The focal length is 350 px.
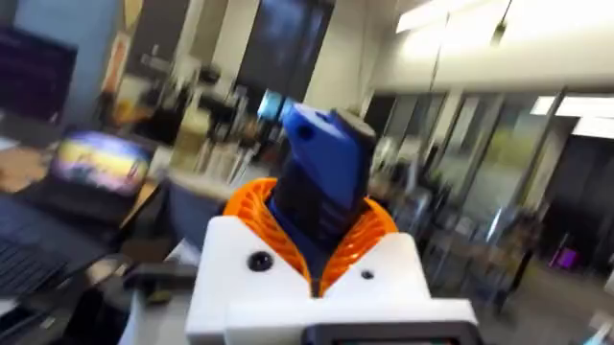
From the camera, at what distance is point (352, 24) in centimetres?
692.4

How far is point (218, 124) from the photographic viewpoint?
5.310 m

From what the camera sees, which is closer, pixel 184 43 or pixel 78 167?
pixel 78 167

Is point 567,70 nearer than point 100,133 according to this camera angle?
No

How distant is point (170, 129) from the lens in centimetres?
463.4

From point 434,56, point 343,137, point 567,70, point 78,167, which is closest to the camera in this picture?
point 343,137

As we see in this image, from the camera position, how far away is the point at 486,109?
5.780 m

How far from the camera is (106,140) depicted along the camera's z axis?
1.479 metres

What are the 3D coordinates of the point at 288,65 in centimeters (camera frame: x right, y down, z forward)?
(-43.2, -192.4, 663.0)

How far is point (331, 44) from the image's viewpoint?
686.2 cm

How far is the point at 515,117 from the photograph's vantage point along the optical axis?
545.7cm

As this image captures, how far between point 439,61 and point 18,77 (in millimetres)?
6082

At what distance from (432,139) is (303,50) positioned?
2.921 metres

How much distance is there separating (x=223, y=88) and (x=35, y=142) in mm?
4550

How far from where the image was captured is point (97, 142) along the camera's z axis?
1463 mm

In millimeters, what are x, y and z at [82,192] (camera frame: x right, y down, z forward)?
(-912, 100, 1401)

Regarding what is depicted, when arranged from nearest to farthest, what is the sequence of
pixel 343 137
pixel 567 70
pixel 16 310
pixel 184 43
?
pixel 343 137, pixel 16 310, pixel 567 70, pixel 184 43

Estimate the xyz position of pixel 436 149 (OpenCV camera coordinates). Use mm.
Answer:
(2286, -334, 6427)

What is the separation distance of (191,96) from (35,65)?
4.289 m

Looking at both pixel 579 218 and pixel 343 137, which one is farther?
pixel 579 218

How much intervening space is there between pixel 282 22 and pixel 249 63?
973 mm

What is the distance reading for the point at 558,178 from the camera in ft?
18.080

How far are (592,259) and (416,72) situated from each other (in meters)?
4.080
